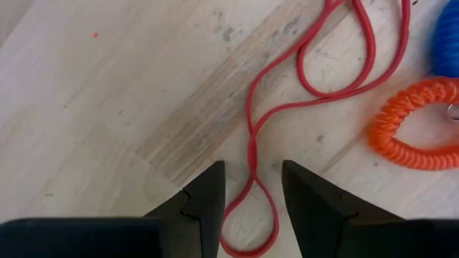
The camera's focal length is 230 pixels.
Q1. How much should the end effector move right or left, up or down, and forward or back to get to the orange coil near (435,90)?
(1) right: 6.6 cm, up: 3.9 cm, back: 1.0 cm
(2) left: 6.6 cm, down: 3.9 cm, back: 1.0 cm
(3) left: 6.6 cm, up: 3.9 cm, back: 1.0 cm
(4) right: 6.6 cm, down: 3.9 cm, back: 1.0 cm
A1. 1

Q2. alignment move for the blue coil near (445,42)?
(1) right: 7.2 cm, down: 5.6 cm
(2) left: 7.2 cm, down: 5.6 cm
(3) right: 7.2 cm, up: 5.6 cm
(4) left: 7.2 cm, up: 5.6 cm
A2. 3

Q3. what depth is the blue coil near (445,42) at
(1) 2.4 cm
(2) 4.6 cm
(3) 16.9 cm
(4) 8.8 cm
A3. 4

